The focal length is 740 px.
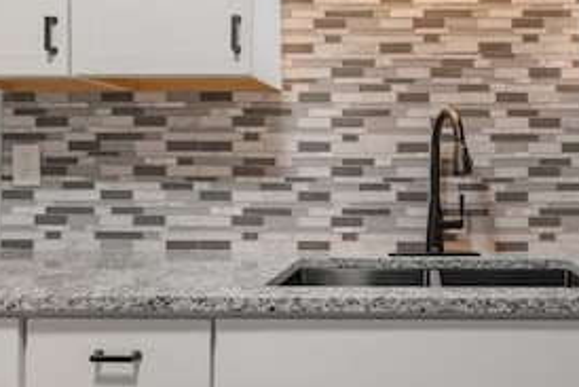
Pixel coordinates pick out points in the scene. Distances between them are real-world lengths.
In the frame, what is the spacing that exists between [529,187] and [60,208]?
1.42m

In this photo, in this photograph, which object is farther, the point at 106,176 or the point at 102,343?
the point at 106,176

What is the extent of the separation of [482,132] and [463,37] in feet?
0.96

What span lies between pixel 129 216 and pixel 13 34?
61 cm

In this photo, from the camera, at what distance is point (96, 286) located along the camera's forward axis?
1.72m

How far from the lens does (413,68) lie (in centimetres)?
220

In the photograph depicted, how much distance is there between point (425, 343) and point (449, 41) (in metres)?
1.03

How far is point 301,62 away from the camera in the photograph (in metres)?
2.26

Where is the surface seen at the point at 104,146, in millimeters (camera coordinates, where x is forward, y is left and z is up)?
(2379, 540, 142)

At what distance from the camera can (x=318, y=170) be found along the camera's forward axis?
2263 millimetres

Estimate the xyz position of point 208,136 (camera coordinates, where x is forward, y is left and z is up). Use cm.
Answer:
(232, 23, 17)

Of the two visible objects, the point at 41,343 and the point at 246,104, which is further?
the point at 246,104

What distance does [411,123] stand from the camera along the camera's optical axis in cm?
221

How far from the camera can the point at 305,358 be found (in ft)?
5.16

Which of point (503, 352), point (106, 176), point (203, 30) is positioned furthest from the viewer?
point (106, 176)

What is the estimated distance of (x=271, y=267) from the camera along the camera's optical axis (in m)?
2.00

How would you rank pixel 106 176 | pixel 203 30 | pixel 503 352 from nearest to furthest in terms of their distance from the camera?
pixel 503 352, pixel 203 30, pixel 106 176

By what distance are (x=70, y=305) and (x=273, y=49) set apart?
2.91 ft

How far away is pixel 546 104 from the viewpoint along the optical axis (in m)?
2.13

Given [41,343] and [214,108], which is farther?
[214,108]

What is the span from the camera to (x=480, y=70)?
2169mm

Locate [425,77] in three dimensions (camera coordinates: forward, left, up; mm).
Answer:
(2198, -412, 351)

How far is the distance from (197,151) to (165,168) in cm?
11
